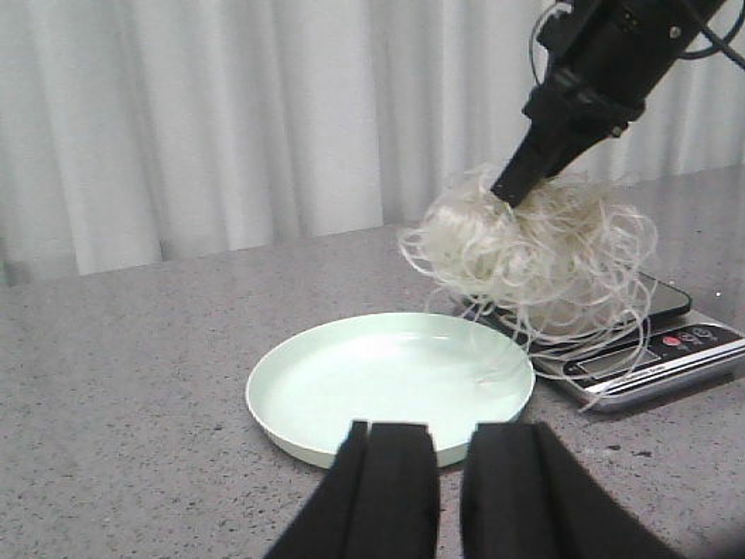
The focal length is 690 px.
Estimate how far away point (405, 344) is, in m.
0.522
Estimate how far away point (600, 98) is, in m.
0.390
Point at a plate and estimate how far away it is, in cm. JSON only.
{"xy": [444, 374], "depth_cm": 48.1}
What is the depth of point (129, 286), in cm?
66.9
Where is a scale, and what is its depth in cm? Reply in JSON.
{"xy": [693, 347], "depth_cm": 47.6}
